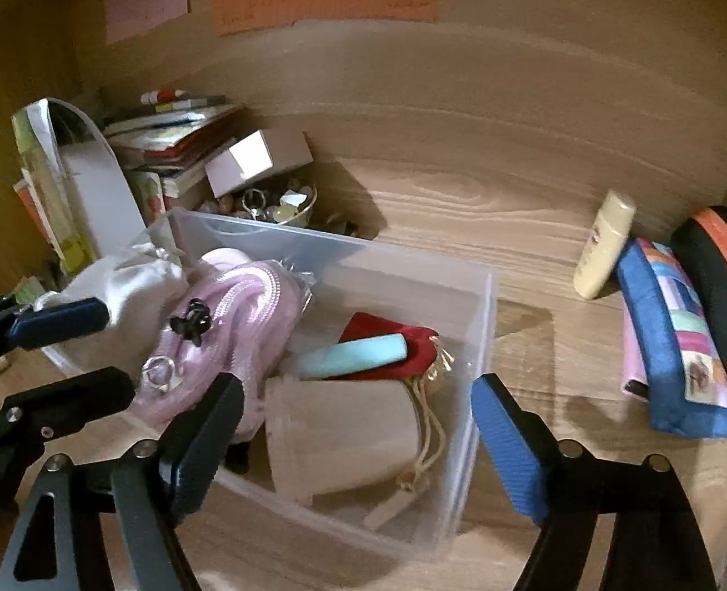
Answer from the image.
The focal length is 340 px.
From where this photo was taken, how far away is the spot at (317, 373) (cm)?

18 centimeters

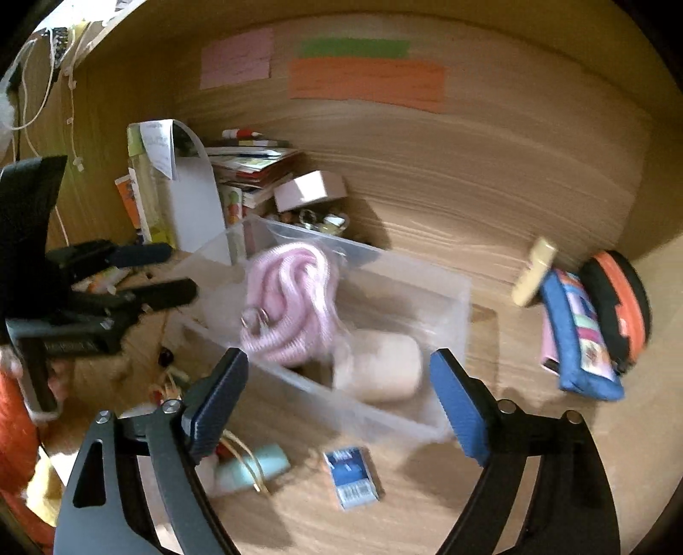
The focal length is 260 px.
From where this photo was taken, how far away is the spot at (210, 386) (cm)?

8 centimeters

